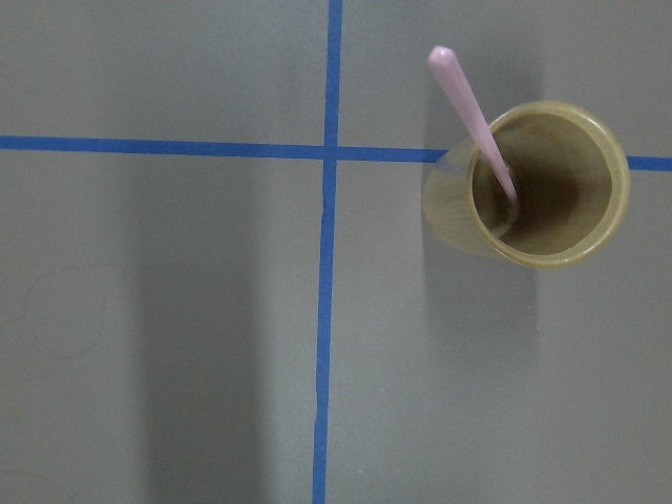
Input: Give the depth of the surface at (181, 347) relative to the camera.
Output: 36.9 cm
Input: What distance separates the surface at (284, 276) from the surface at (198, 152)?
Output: 11.2 cm
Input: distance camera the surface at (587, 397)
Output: 37.1 cm
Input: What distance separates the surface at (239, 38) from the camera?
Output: 35.6 cm
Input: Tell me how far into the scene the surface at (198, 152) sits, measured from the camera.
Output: 36.1 cm
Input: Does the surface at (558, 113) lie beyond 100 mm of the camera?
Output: yes
